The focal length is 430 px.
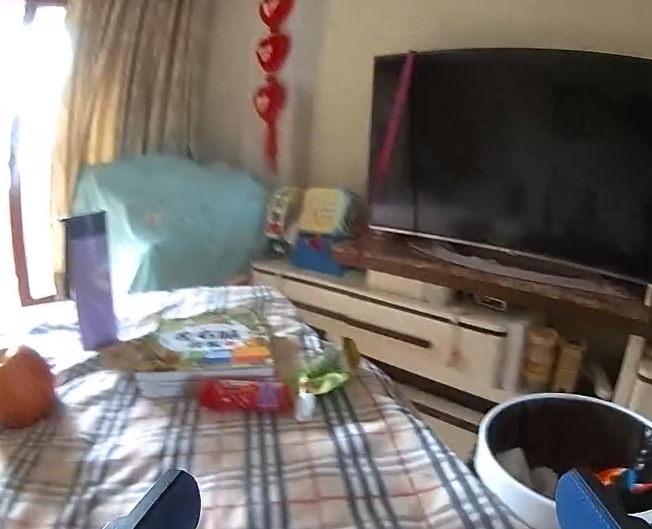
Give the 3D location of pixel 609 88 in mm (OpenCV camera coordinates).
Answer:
(808, -576, 1028)

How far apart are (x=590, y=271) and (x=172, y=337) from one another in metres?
1.228

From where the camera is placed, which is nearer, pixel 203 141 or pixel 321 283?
pixel 321 283

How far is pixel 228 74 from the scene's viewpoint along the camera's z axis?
2.547m

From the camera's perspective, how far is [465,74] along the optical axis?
4.449ft

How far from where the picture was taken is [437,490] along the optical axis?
299mm

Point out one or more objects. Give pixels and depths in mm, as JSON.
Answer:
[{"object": "purple bottle", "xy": [93, 279], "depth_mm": 540}, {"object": "orange fruit", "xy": [18, 395], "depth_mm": 354}, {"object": "red wrapper", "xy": [242, 395], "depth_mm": 414}, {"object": "green wrapper", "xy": [323, 372], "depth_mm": 462}, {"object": "book", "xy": [212, 350], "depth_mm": 503}, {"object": "TV", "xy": [536, 164], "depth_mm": 1239}]

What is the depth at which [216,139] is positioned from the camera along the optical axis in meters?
2.652

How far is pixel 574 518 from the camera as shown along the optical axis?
8.0cm

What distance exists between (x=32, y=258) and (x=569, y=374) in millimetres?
2701

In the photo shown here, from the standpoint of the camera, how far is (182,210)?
1.902 metres

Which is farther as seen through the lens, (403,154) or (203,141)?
(203,141)

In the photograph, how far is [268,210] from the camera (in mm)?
1989

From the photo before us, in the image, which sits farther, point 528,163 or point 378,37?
point 378,37

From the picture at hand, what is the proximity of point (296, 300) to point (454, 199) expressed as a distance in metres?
0.740

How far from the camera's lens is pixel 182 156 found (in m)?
2.723

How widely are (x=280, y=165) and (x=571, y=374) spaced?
162.2cm

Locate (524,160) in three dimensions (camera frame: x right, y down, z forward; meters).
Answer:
(0.615, -0.357, 1.267)
